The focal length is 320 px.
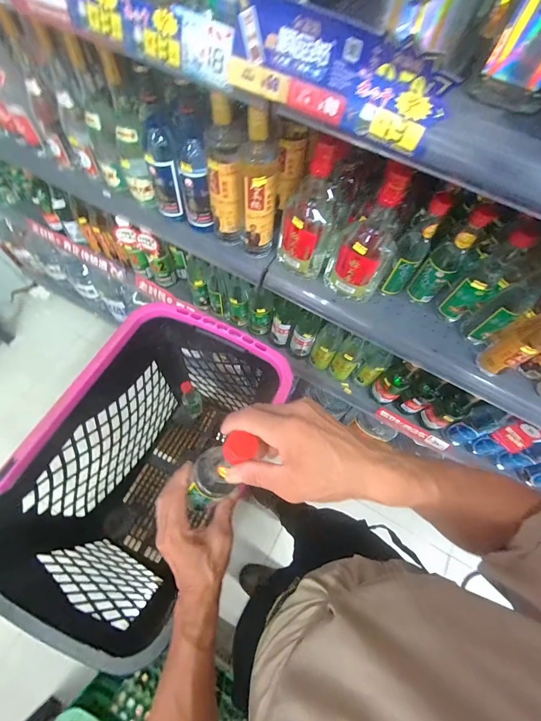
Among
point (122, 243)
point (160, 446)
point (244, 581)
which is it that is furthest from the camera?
point (244, 581)

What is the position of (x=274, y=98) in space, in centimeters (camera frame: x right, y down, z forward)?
(0.5, -30.1, 36.7)

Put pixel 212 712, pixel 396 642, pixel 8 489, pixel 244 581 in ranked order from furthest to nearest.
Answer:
pixel 244 581 → pixel 8 489 → pixel 212 712 → pixel 396 642

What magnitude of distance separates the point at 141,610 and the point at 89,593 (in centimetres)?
9.7

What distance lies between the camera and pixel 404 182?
0.434 meters

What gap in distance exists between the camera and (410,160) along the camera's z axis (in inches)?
13.80

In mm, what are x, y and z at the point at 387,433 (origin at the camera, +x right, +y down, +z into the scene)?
(345, 217, 942)

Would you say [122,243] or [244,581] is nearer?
[122,243]

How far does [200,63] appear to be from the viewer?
0.376 metres

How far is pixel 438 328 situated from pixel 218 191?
487mm

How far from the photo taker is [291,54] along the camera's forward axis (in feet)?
1.097

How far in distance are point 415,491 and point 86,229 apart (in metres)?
1.084

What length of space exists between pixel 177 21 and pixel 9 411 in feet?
5.397

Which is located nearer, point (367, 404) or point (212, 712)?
point (212, 712)

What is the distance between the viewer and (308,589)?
0.398 meters

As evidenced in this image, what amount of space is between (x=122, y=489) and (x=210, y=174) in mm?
852

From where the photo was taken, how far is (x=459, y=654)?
0.205m

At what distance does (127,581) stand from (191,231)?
2.539ft

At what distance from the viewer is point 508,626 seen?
20.7 centimetres

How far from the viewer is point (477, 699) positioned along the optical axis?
0.586ft

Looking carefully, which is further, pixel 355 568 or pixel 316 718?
pixel 355 568

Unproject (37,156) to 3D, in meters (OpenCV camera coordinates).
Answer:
(-0.544, -0.478, 0.747)

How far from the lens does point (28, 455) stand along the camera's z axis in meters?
0.549
